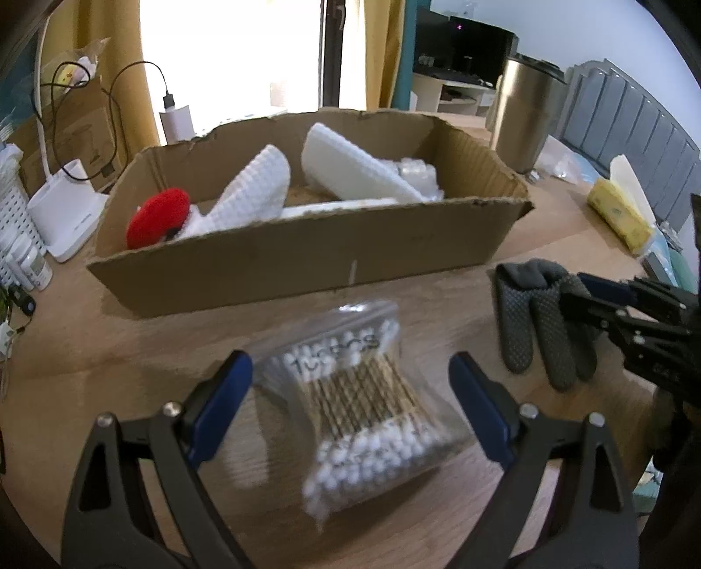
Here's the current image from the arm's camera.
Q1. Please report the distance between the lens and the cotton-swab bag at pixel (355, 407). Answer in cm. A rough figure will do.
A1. 10 cm

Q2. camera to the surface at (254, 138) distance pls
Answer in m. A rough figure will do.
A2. 0.18 m

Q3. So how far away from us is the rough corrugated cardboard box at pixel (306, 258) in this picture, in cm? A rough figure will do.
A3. 13 cm

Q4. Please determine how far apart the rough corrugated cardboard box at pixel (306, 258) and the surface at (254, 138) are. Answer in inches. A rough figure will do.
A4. 5 in

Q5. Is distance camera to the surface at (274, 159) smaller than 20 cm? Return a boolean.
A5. true

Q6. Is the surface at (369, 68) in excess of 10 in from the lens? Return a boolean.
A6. true

